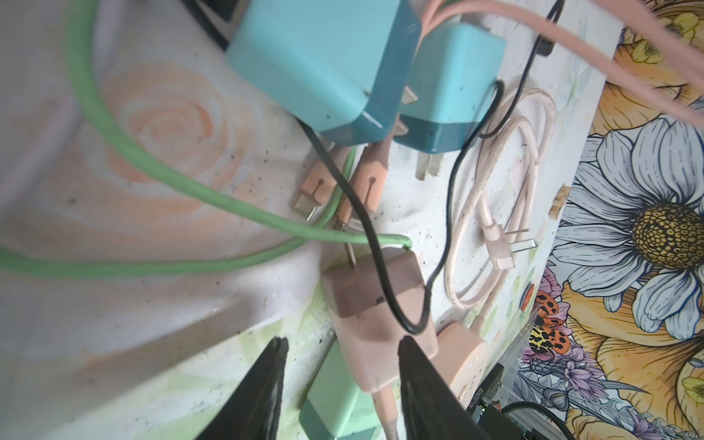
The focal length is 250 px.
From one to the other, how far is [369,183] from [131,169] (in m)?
0.068

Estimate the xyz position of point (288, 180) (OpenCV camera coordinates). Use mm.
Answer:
(-21, -11, 95)

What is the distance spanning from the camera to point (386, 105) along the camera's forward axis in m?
0.070

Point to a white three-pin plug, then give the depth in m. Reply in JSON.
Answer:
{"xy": [499, 244], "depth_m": 0.204}

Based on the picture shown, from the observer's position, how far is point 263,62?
5.8 cm

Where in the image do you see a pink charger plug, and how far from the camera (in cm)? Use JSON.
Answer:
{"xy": [376, 316], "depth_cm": 10.4}

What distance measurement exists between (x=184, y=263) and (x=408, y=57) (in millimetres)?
92

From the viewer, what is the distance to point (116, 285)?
0.071 metres

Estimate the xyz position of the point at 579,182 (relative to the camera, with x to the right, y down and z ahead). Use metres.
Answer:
(0.462, -0.053, 0.481)

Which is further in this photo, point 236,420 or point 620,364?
point 620,364

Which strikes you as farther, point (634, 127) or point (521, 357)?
point (521, 357)

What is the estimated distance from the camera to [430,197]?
15.8 cm

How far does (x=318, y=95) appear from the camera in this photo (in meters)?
0.063

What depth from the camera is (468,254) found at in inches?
8.86

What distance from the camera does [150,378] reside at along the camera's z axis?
8.3 centimetres

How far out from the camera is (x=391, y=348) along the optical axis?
10.5cm

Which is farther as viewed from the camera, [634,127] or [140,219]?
[634,127]

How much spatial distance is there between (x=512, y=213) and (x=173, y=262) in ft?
1.008

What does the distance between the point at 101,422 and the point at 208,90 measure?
0.102m
